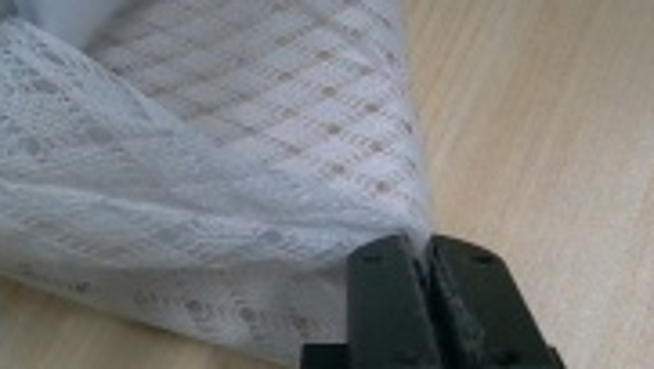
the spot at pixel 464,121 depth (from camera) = 13.6 cm
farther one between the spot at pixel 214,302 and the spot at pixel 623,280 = the spot at pixel 623,280
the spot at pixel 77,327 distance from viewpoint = 11.5 cm
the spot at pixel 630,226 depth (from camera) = 13.1 cm
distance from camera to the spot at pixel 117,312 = 11.5 cm
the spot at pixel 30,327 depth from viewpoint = 11.4 cm
